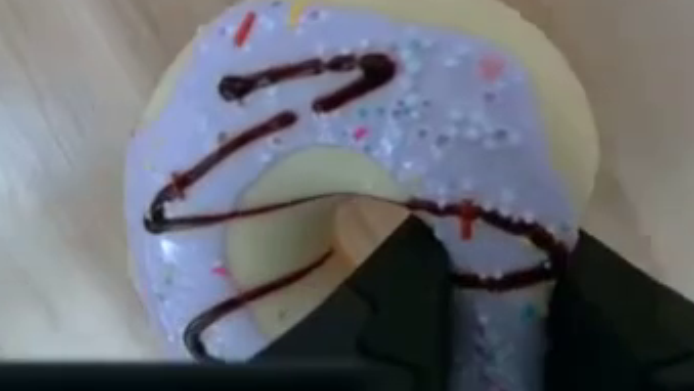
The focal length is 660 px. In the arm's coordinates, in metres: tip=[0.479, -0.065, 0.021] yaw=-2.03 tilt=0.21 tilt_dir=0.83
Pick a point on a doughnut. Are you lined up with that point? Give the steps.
Doughnut: at (361, 154)
Going straight down, the gripper lands at: (486, 230)
Gap right in the picture: about -0.014 m
Gap up in the picture: about 0.020 m
Picture right, in the arm's axes = (cos(yaw), sin(yaw)) = (cos(-2.03), sin(-2.03)) = (-0.443, -0.896)
Picture up, in the arm's axes = (-sin(yaw), cos(yaw)) = (0.896, -0.443)
Move = gap right * picture right + gap up * picture up = -0.014 * (-0.443, -0.896) + 0.020 * (0.896, -0.443) = (0.024, 0.004) m
New position = tip + move = (0.479, -0.065) + (0.024, 0.004) = (0.503, -0.061) m
Distance to move = sqrt(0.024^2 + 0.004^2) = 0.024 m
Lined up (within 0.02 m)? 0.024 >= 0.02, so no
